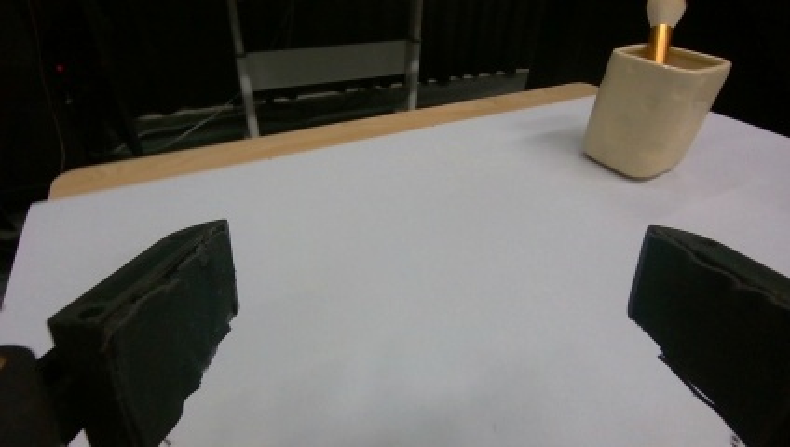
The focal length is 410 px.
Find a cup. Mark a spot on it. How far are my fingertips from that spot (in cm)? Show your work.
Where the fingertips would meet: at (429, 250), depth ≈ 11.4 cm
Cup: at (654, 112), depth ≈ 36.6 cm
Forward = object depth - fingertip depth = 36.6 - 11.4 = 25.2 cm
Right of the fingertips ≈ 22.7 cm
Down from the fingertips ≈ -10.9 cm
Straight-line distance = √(forward² + right² + down²) = √(25.2² + 22.7² + (-10.9)²) = 35.6 cm
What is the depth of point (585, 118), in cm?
54.7
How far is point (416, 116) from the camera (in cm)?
57.2
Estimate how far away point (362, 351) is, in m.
0.234
